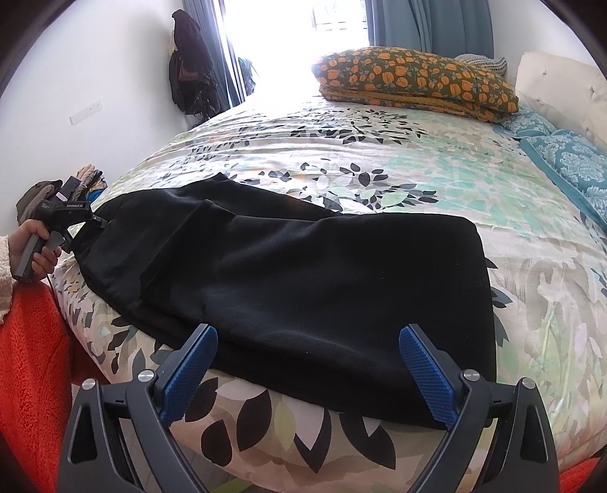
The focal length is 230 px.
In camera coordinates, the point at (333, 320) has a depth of 0.166 m.
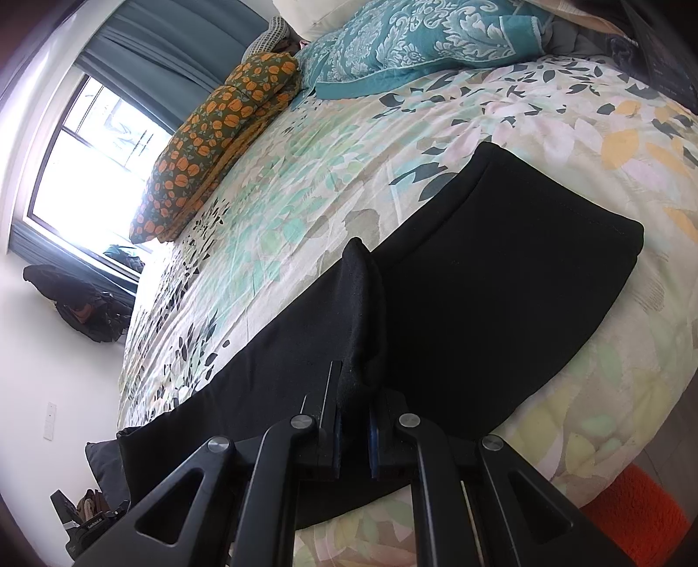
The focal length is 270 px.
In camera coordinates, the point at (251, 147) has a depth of 0.782 m.
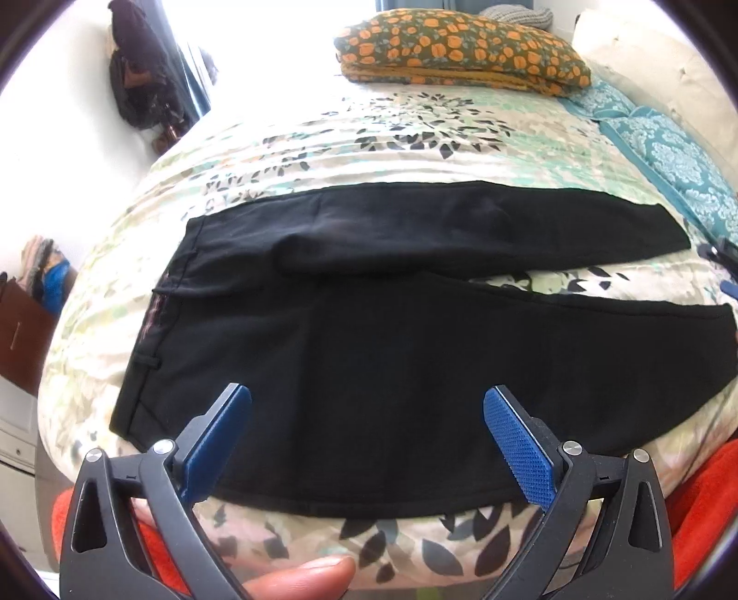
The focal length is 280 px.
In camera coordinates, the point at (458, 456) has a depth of 0.184 m.
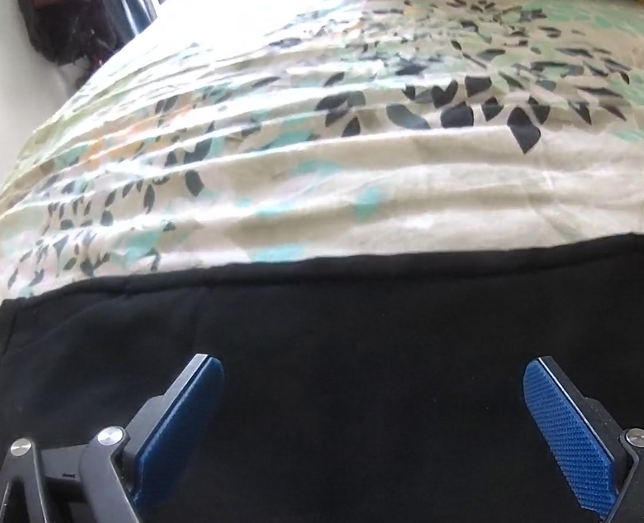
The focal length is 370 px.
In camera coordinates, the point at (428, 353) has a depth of 0.148 m.
